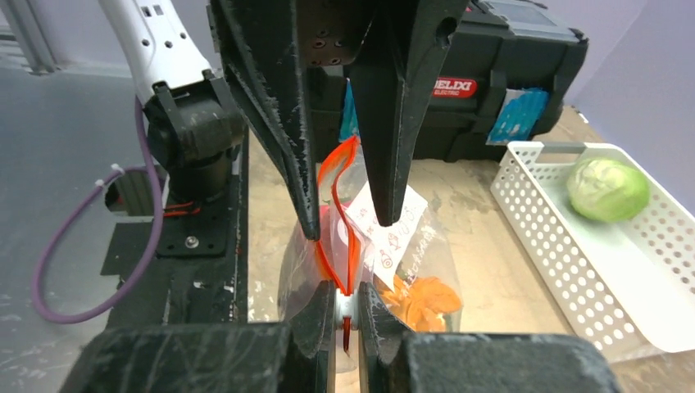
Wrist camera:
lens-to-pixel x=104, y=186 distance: 42 centimetres
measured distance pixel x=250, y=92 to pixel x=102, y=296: 32 centimetres
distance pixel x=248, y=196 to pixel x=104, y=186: 17 centimetres
